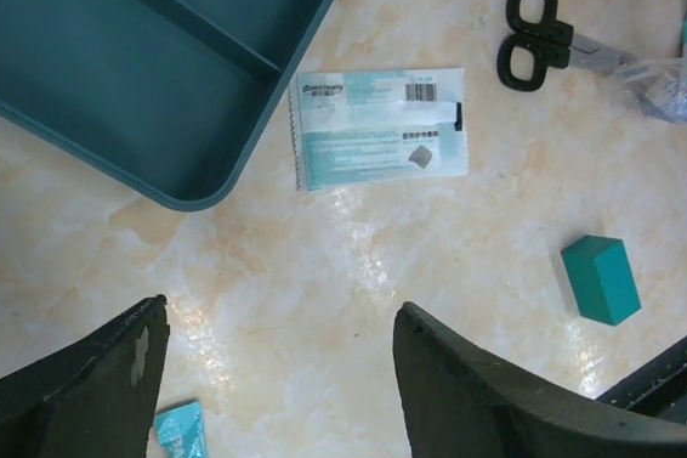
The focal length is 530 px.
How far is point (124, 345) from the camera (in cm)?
10.9
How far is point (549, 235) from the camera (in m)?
0.33
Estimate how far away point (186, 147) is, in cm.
25.0
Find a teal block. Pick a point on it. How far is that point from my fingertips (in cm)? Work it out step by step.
Where the fingertips would meet: pixel (275, 316), depth ≈ 14.9 cm
Teal block: pixel (594, 256), depth ≈ 31.4 cm
Ahead = object depth - fingertip depth = 31.4 - 14.9 = 16.5 cm
Right of the fingertips ≈ 19.2 cm
Down from the fingertips ≈ -1.4 cm
Distance = √(ahead² + right² + down²) = √(16.5² + 19.2² + (-1.4)²) = 25.4 cm
